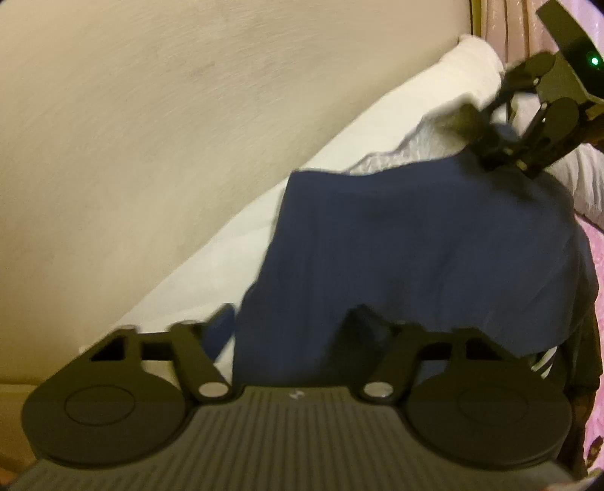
### Please tell me whether the spot at pixel (x=332, y=392) or the spot at pixel (x=424, y=126) is farther from the camera.
The spot at pixel (x=424, y=126).

### Which lies at the greater depth: the spot at pixel (x=127, y=87) or the spot at pixel (x=409, y=139)?
The spot at pixel (x=409, y=139).

### What's the length of the vector from the spot at pixel (x=249, y=82) to the spot at pixel (x=424, y=126), in centimeters? Round it.
21 centimeters.

### What is the depth value of the spot at pixel (x=446, y=451), in centimeters? Round it.
4 centimeters.

### What distance separates the spot at pixel (x=249, y=82) from the camera, in centimeters? Round it.
27 centimeters.

### depth of the spot at pixel (x=165, y=308)
Use centimeters. Round it.
17 centimeters.

